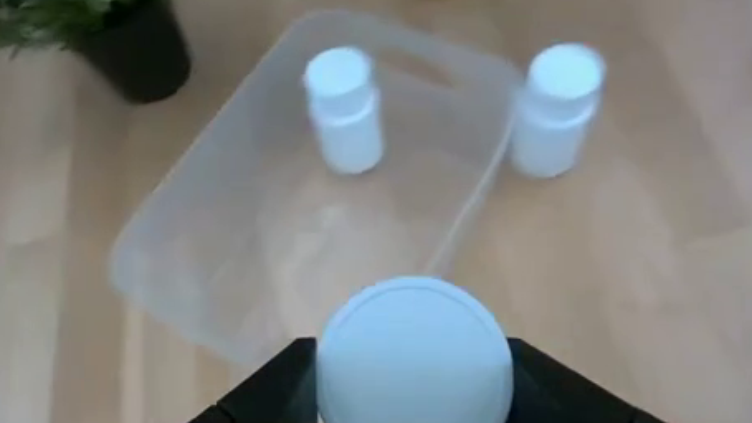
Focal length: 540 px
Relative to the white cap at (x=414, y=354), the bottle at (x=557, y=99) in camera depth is farther.
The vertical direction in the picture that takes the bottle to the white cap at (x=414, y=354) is down.
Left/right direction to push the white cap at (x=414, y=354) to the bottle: right.
